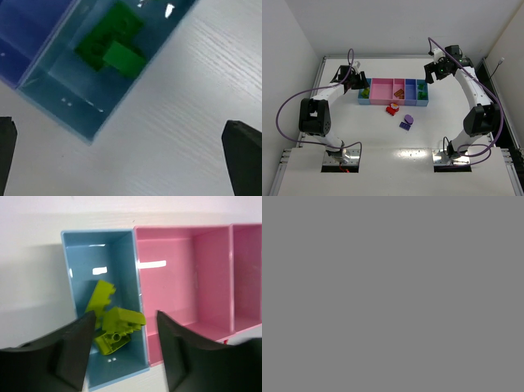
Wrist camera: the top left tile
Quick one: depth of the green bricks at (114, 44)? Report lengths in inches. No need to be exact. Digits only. 12
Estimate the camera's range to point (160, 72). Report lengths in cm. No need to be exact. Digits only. 35
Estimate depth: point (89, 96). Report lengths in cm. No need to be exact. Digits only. 36
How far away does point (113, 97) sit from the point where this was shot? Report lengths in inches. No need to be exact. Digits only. 14
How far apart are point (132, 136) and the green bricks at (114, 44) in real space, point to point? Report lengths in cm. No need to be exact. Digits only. 11
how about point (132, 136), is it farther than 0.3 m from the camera Yes
